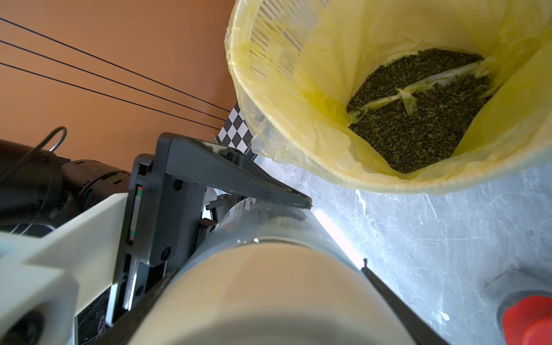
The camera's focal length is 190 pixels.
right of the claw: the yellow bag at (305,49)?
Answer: yes
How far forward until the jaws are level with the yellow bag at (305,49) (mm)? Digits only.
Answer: 238
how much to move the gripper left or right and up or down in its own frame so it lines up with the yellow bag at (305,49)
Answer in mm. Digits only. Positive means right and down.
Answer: [46, -105]
